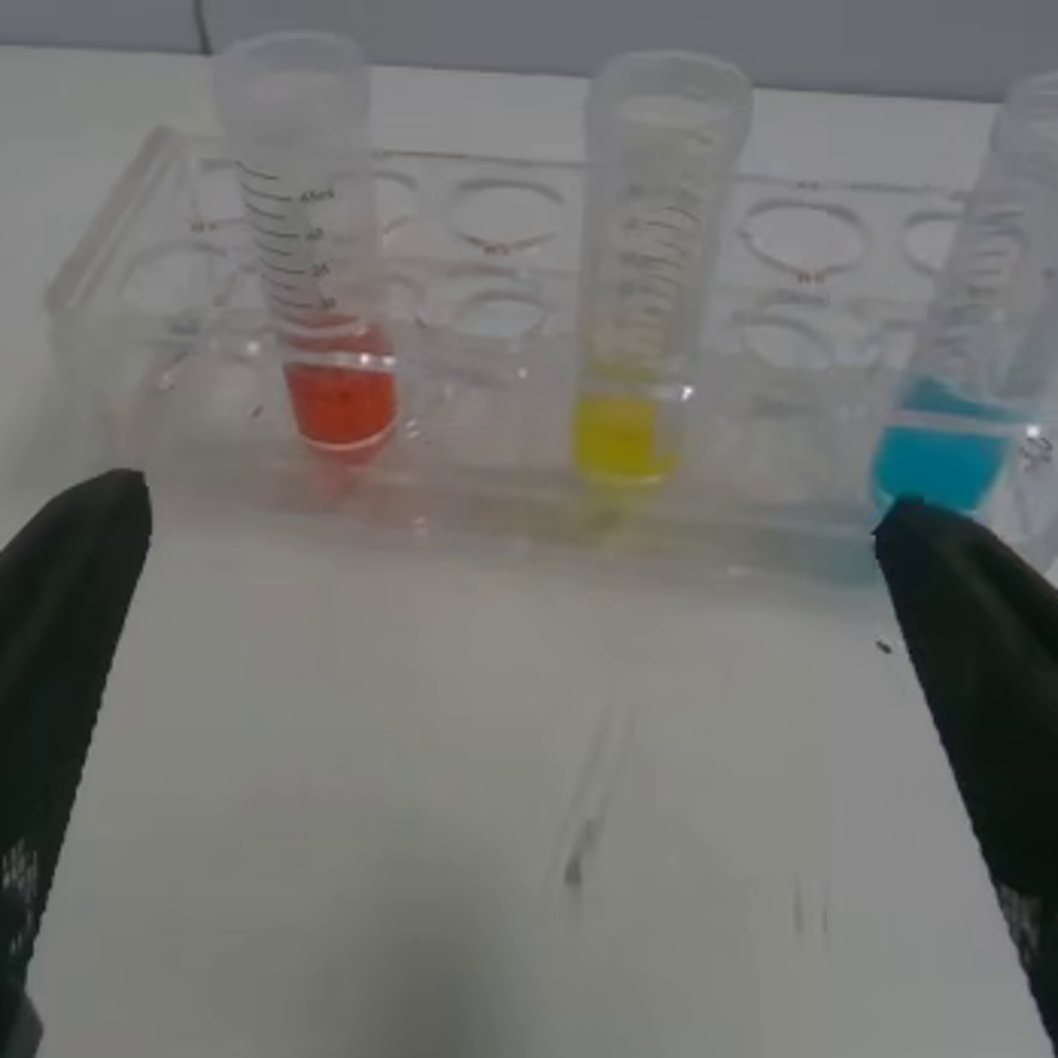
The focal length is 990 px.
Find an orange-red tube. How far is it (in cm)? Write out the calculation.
Position in the image: (317, 259)
Edges: (255, 250), (376, 238)
Apparent span = √((376 − 255)² + (250 − 238)²) = 122 px
True span ≈ 2.6 cm
Depth = focal length × true span / apparent span = 990 × 2.6 / 122 = 21.1 cm
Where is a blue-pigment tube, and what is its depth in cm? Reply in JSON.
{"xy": [1001, 305], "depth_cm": 19.7}
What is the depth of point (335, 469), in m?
0.29
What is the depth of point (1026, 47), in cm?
37.6
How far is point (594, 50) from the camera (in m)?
0.41
